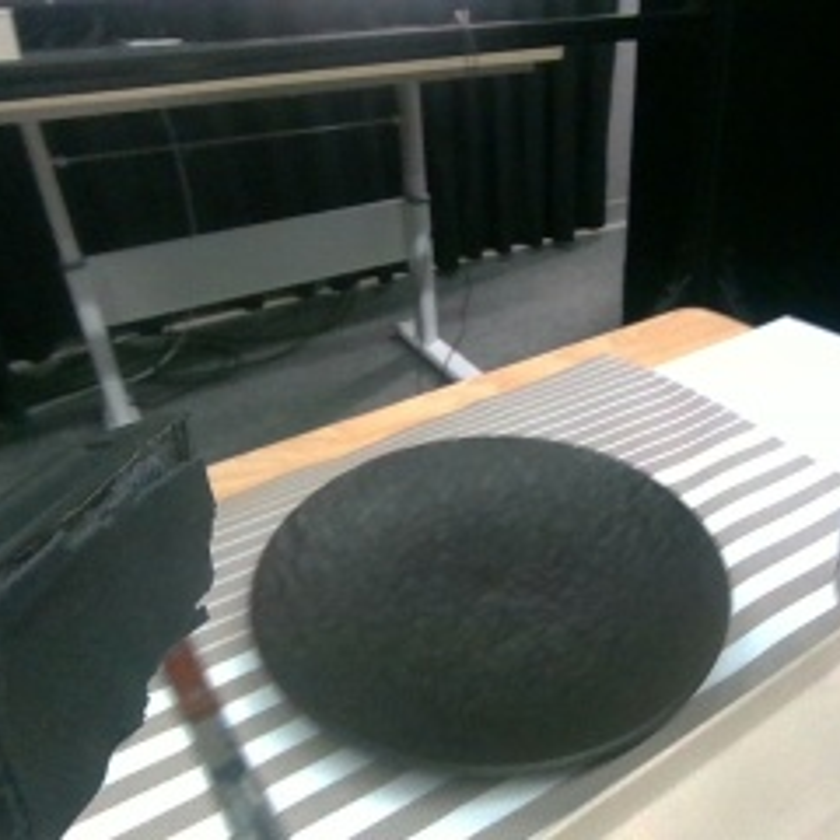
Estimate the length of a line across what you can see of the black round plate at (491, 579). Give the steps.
Physical size ≈ 19.9 cm
Edge pixels: (253, 605), (726, 605)
Size in pixels = 726 − 253 = 473 px
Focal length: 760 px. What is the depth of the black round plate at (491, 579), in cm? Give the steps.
Depth = focal length × physical size ÷ size in pixels = 760 × 19.9 ÷ 473 = 32.0 cm
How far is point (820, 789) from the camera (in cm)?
26.7
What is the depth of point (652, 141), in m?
1.466
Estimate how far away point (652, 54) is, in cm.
139.2
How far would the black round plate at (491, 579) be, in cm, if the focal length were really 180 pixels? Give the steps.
Depth = focal length × physical size ÷ size in pixels = 180 × 19.9 ÷ 473 = 7.6 cm
